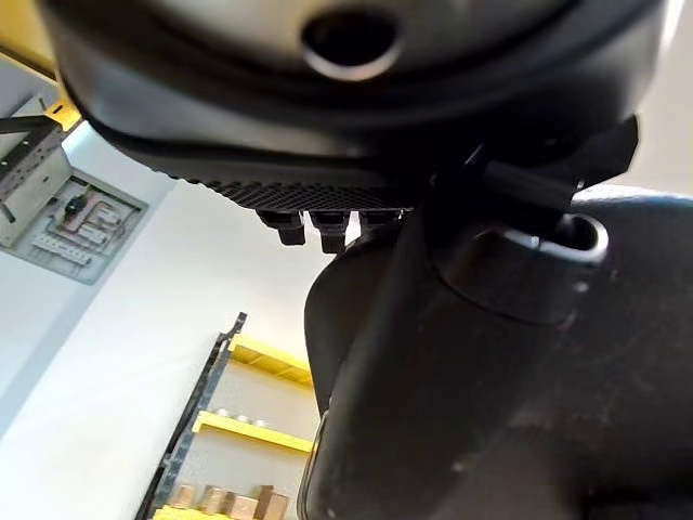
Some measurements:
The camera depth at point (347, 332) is 9.0 cm.
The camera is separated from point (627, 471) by 6.3 cm.
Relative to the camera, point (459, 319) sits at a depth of 6.1 cm.
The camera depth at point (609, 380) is 6.0 cm.
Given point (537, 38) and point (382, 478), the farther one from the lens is point (382, 478).
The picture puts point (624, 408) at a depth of 6.1 cm.
